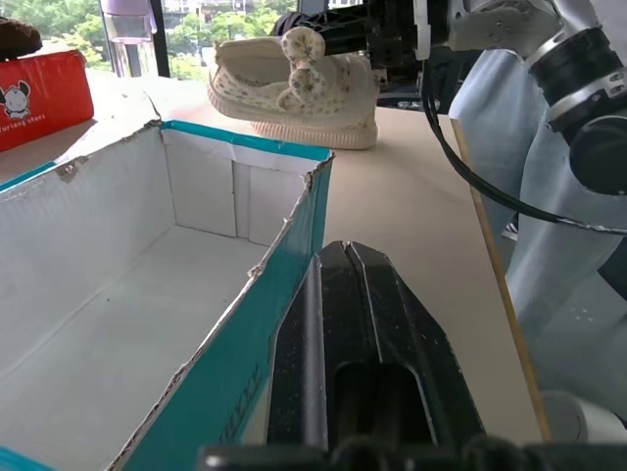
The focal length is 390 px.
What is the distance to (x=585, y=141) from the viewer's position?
279 millimetres

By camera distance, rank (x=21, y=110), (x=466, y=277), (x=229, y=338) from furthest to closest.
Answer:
1. (x=21, y=110)
2. (x=466, y=277)
3. (x=229, y=338)

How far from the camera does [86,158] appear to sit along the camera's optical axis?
0.216m

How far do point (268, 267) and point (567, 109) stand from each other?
27.1 centimetres

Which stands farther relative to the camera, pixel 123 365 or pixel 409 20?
pixel 409 20

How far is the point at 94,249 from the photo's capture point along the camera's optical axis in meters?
0.236

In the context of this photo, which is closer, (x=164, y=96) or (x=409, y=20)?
(x=409, y=20)

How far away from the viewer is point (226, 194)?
0.929 ft

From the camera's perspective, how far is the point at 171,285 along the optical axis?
25.7 cm

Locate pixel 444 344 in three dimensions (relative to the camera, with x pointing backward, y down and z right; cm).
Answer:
(-6.2, 1.7, 2.1)

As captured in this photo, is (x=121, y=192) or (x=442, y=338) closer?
(x=442, y=338)

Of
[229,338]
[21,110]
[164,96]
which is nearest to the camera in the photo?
[229,338]

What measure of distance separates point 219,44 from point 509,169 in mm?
587

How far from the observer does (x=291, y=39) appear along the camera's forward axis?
0.946ft

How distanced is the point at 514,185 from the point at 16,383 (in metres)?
0.769

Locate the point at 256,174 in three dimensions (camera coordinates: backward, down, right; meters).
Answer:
(-0.268, -0.043, -0.039)

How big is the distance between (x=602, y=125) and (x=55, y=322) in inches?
14.71

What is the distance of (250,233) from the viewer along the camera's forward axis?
0.295m

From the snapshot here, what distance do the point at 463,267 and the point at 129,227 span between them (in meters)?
0.244

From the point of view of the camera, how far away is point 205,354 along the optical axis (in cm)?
11.8

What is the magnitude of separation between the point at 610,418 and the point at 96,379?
398 millimetres

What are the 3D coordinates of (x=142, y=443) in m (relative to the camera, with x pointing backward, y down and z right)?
(-0.096, 0.052, -0.043)

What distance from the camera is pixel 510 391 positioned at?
21.2 centimetres
